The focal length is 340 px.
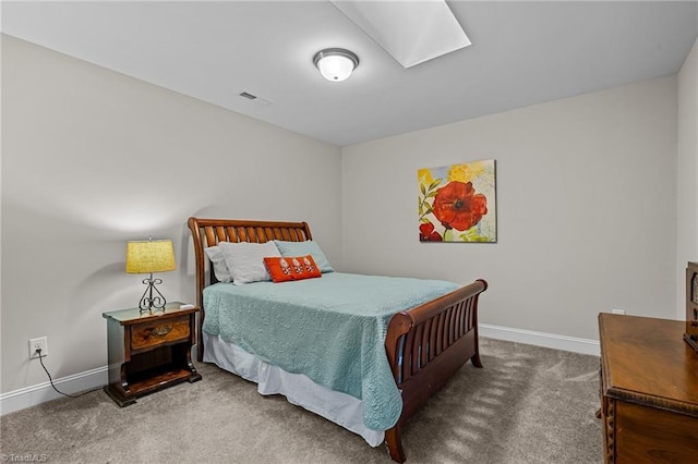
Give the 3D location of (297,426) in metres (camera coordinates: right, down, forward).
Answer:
(-0.31, 1.17, 2.02)

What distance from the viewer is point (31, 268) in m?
2.30

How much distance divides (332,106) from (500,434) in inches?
122

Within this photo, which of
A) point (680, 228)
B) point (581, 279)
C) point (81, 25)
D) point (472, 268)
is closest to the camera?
point (81, 25)

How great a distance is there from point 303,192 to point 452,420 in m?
3.18

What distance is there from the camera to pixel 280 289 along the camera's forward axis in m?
2.62

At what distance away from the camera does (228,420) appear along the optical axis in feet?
6.84

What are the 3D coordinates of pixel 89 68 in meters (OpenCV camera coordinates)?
(-2.00, -1.27, 2.60)

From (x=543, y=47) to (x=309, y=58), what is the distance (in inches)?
66.5

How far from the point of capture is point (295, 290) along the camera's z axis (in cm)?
257

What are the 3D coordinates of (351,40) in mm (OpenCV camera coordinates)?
(19, -1308, 2295)

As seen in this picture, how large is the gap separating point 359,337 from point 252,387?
4.01ft

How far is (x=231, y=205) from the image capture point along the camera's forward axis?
359 cm

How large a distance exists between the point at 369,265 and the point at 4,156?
12.2 feet

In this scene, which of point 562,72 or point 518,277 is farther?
point 518,277

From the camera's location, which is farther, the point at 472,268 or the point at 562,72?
the point at 472,268

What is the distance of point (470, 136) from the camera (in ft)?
12.7

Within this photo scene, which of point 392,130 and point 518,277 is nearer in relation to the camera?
point 518,277

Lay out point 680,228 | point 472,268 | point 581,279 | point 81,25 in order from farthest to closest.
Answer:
point 472,268
point 581,279
point 680,228
point 81,25

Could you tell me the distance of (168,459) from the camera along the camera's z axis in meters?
1.73

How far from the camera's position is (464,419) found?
81.7 inches

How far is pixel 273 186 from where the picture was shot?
405 cm

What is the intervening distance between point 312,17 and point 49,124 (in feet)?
6.62
